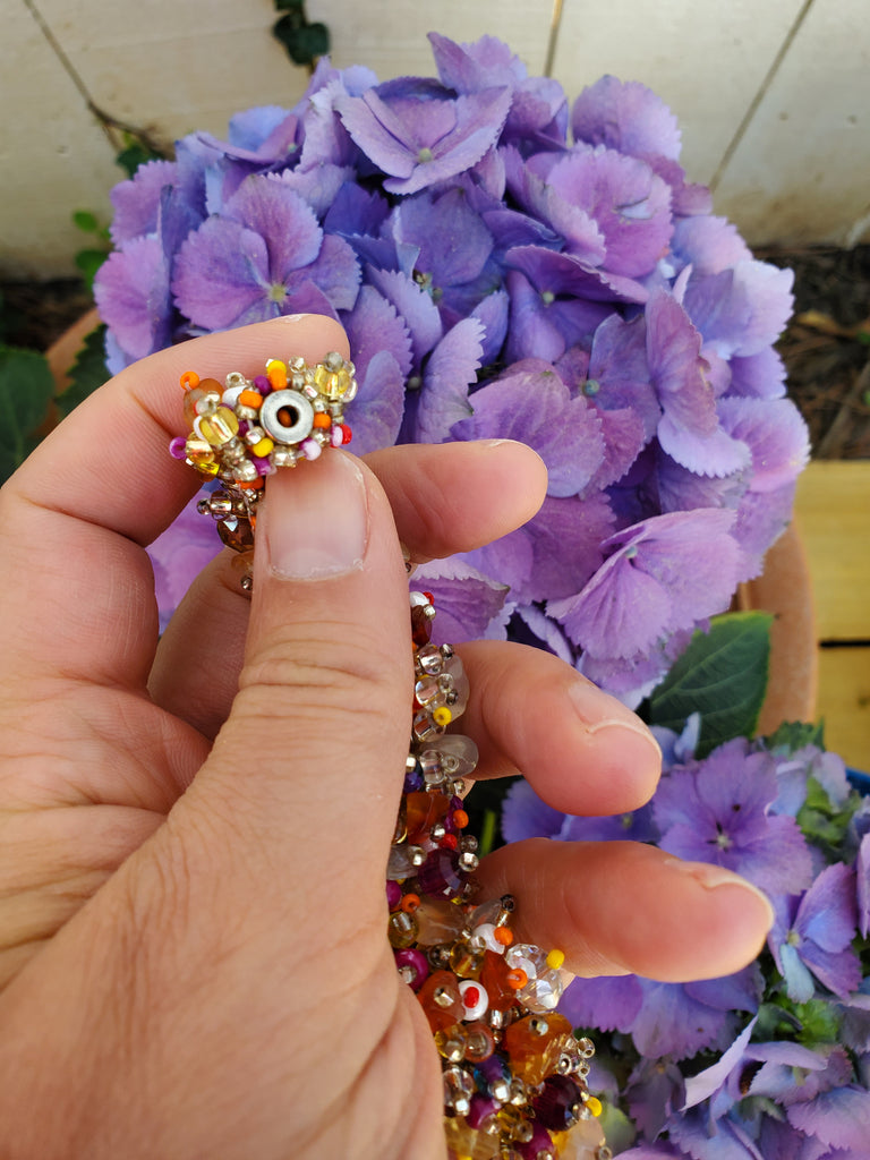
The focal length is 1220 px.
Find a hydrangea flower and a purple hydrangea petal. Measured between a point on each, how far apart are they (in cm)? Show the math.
Hydrangea flower: pixel (502, 324), depth: about 25.3 cm
Purple hydrangea petal: pixel (654, 583), depth: about 25.5 cm
Offset in the image plane: about 6.2 cm
Depth offset = 25.5 - 25.3 = 0.2 cm
Straight-line distance = sqrt(offset in the image plane^2 + depth offset^2) = sqrt(6.2^2 + 0.2^2) = 6.2 cm
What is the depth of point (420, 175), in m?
0.24
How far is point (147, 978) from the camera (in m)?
0.18
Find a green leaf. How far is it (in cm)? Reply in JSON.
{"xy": [718, 680], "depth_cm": 33.8}
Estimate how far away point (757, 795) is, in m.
0.28
